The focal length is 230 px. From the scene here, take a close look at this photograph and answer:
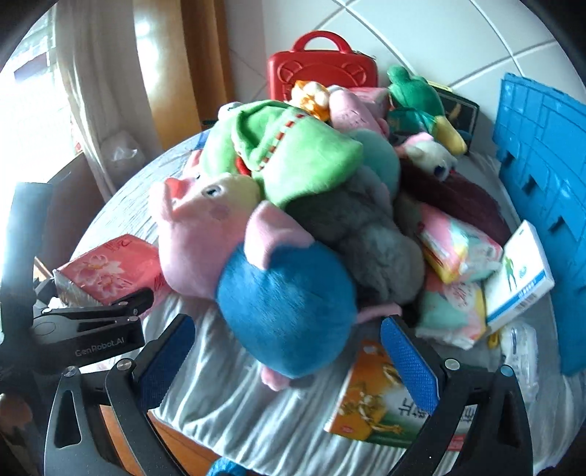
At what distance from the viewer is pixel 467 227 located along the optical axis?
146 millimetres

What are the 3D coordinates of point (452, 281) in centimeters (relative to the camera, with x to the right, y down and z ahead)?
(13.0, 2.6, 14.7)

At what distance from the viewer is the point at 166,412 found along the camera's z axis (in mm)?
134

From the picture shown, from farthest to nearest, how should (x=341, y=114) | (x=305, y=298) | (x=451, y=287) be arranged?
1. (x=341, y=114)
2. (x=451, y=287)
3. (x=305, y=298)

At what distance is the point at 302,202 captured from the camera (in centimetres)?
16.1

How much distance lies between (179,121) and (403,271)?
989 mm

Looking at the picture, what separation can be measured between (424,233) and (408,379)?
133 millimetres

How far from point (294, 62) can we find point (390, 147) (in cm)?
45.3

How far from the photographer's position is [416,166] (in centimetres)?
18.6

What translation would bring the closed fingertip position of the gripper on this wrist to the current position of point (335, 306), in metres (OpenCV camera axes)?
(0.026, -0.002, 0.002)

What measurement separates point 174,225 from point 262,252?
0.215ft

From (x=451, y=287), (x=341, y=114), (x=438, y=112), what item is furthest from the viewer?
(x=438, y=112)

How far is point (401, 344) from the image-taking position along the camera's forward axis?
0.286ft

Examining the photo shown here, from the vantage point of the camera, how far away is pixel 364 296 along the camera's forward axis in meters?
0.163

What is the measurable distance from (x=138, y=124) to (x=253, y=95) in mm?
840

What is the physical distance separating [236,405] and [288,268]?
11.8 cm

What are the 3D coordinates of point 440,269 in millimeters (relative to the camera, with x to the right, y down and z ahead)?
(121, 17, 154)

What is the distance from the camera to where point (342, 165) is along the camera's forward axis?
13.2 centimetres

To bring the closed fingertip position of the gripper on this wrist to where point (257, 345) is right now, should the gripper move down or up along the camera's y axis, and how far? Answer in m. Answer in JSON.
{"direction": "down", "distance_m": 0.025}

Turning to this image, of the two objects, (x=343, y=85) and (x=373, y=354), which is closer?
(x=373, y=354)

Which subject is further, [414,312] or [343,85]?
[343,85]

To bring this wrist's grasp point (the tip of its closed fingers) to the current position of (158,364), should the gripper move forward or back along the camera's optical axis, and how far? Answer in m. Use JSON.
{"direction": "back", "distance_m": 0.059}

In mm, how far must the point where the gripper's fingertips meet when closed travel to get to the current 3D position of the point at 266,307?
15

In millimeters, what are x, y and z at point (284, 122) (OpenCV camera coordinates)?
(-5, -103, 165)

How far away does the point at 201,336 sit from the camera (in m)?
0.180

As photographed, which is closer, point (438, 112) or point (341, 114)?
point (341, 114)

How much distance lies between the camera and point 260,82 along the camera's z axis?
685 mm
